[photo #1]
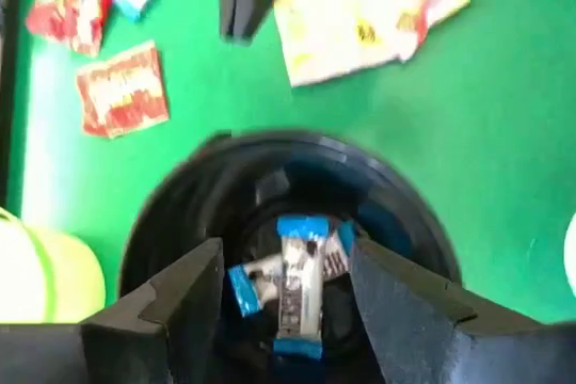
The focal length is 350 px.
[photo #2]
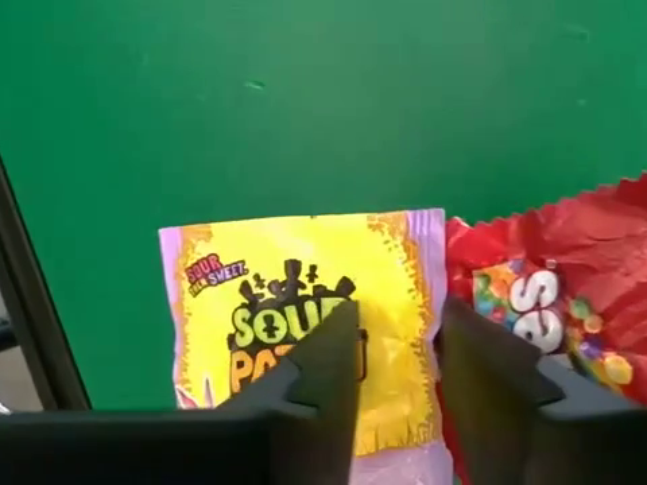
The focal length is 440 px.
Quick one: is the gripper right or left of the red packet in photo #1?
right

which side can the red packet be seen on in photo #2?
right

